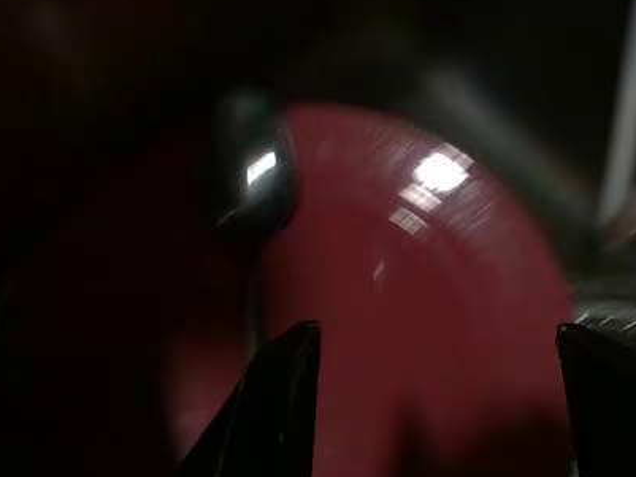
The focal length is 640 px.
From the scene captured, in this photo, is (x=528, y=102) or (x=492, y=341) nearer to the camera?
(x=492, y=341)

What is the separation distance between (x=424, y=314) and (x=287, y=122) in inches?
4.02

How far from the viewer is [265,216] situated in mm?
268

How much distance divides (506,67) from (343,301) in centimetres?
18.4

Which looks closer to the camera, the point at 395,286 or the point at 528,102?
the point at 395,286

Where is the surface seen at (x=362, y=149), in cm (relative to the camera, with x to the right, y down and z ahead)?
(2.0, -4.0, 28.5)

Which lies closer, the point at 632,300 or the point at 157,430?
the point at 157,430

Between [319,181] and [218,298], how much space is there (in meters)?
0.067

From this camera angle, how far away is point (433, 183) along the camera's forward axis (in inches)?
11.08

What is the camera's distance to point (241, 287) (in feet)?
0.866

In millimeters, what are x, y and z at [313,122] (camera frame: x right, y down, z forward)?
(-2, -52, 285)

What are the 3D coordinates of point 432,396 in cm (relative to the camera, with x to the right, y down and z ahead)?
(4.5, 6.3, 25.1)

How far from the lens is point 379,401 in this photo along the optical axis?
248mm

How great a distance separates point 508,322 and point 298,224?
98 mm

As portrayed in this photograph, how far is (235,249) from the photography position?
0.882ft

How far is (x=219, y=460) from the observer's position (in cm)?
7.5

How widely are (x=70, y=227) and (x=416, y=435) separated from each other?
0.158 m

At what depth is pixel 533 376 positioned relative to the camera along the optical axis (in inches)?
9.90

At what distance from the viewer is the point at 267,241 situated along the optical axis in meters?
0.271

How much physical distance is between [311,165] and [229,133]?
1.51 inches

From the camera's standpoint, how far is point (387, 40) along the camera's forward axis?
36.6 cm
